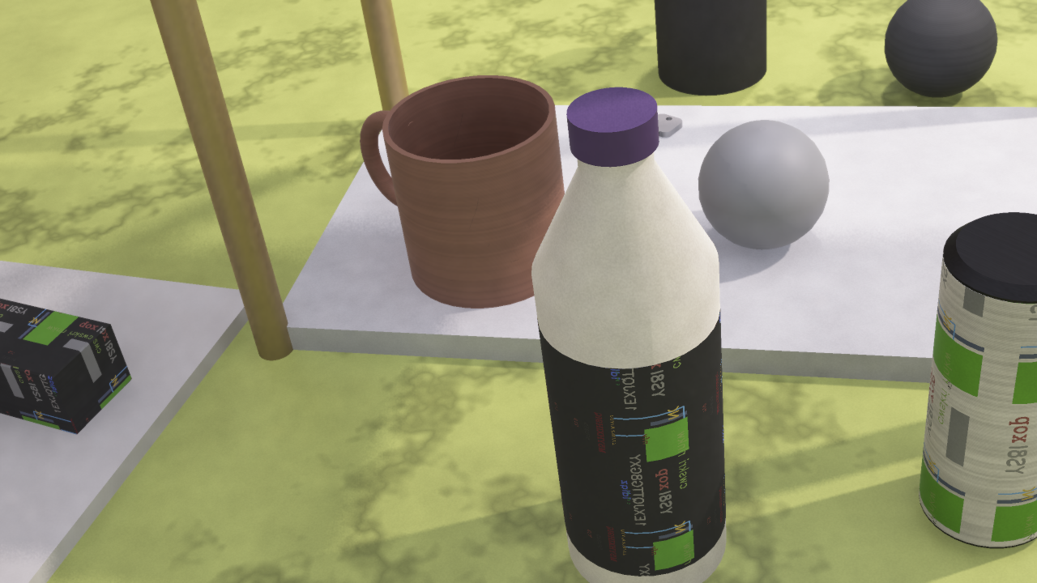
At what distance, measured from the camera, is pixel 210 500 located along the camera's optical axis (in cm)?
59.9

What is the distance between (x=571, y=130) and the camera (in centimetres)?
42.3

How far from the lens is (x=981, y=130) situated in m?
0.746

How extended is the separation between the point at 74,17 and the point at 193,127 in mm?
549

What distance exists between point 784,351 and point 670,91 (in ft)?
0.963

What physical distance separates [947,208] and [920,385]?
12.9 cm

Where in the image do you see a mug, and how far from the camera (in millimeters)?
[474, 201], 626 millimeters

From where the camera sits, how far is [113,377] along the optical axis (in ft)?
2.127

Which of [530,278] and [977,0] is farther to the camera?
[977,0]

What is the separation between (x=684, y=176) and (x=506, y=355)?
0.556 ft

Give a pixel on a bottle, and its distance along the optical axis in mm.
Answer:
(632, 355), 445 mm

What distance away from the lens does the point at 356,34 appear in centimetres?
98.4

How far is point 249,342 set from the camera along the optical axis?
2.268ft

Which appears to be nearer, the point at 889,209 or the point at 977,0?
the point at 889,209

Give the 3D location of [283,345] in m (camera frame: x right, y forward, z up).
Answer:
(-0.123, 0.673, -0.028)

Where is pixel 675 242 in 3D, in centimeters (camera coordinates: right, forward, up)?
(5.3, 43.7, 1.7)

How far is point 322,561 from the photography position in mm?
560

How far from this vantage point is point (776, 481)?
56.7 cm
